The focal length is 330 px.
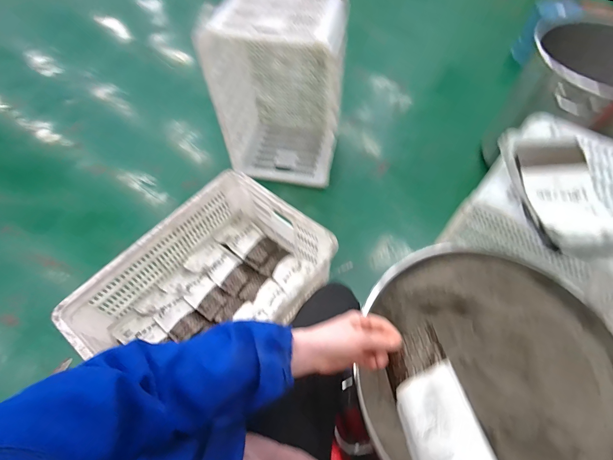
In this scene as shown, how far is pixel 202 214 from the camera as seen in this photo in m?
1.048

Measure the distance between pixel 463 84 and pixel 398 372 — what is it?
2.125m

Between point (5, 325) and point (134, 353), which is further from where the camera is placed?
point (5, 325)

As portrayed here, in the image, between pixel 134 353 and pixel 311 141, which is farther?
pixel 311 141

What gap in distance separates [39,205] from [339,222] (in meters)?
1.235

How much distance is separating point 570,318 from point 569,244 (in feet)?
0.717

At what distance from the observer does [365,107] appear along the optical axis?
2.035 m

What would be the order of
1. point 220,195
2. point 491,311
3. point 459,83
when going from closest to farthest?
point 491,311, point 220,195, point 459,83

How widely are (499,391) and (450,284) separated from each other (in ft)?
0.744

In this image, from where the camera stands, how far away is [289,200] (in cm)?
147.6

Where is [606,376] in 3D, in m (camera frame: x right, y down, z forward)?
(0.564, 0.277, 0.593)

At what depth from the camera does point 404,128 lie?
194.7cm

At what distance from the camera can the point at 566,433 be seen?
59.0 cm

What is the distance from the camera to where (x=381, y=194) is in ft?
4.951

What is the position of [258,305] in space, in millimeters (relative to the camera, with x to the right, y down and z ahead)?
(-154, 246, 1044)

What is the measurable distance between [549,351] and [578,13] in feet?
6.902

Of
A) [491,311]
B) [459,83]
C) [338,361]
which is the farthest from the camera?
[459,83]

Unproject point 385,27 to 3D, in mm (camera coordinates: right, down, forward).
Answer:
(519, -1329, 2205)

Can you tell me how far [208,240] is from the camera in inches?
44.91

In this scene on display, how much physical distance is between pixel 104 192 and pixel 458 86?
2.058 m

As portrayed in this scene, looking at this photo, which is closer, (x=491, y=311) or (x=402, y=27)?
(x=491, y=311)

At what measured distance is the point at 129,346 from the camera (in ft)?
1.231

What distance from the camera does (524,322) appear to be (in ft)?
2.140
